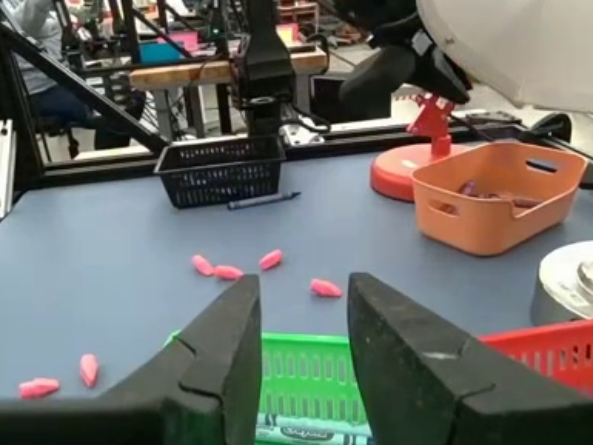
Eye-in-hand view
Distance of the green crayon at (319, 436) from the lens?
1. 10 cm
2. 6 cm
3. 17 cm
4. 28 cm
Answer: 4
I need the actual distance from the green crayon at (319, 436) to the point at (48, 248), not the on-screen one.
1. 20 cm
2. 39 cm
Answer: 2
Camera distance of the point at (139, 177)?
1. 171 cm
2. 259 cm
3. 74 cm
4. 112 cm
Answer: 3
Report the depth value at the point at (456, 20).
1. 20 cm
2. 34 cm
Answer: 2
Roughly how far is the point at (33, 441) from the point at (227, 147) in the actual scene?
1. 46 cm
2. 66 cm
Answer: 2
